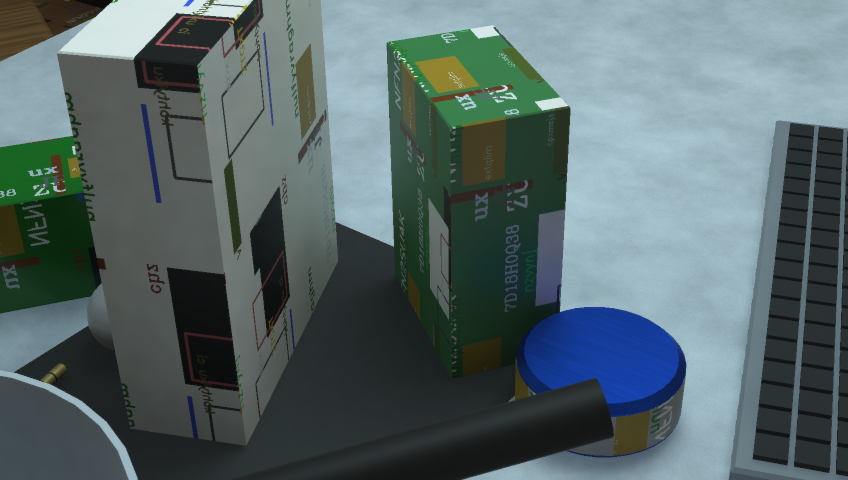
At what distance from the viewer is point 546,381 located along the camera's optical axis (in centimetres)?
61.6

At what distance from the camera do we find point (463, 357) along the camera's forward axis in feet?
2.189

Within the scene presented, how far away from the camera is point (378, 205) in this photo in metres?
0.821

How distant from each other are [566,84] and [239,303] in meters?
0.437

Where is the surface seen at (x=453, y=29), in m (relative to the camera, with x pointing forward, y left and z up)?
(1.047, -0.024, 0.174)

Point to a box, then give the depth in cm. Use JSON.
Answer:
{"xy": [204, 198], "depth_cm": 55.3}

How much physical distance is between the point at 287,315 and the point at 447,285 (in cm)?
9.2

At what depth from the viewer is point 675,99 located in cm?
93.6

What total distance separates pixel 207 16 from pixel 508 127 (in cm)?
14.9

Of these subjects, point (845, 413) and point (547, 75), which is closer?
point (845, 413)

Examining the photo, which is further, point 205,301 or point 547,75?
point 547,75

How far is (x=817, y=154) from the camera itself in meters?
0.832

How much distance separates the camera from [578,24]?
1.051 metres

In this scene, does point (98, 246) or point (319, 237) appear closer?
point (98, 246)

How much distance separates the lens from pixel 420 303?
27.82 inches

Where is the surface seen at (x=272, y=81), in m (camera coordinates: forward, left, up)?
(0.610, 0.073, 0.076)

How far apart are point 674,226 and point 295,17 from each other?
11.50 inches

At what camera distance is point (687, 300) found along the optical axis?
0.729 m
